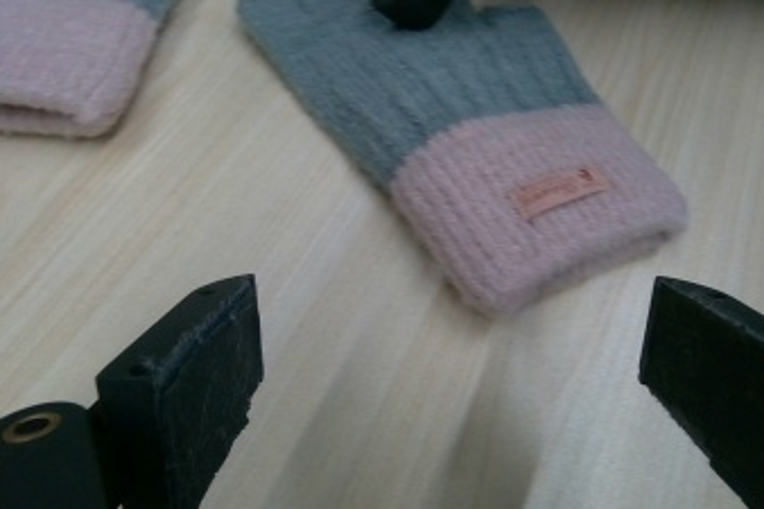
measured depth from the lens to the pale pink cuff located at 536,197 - 145 millimeters.
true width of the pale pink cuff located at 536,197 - 57 millimeters.
